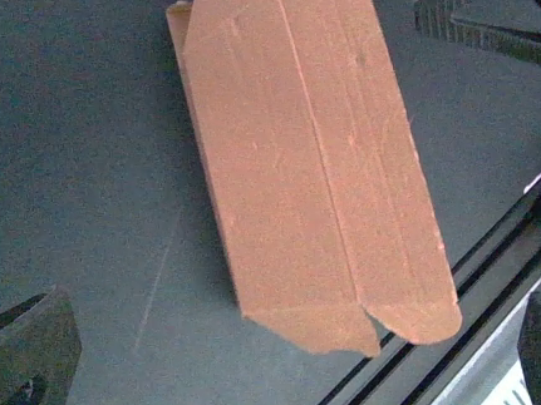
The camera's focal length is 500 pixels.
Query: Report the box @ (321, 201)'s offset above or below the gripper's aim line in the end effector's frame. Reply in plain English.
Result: Shift 6.1 cm down.
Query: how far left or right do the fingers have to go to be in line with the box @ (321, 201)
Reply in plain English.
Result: It comes to 1.1 cm right.
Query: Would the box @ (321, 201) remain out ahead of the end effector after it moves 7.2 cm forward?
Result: Yes
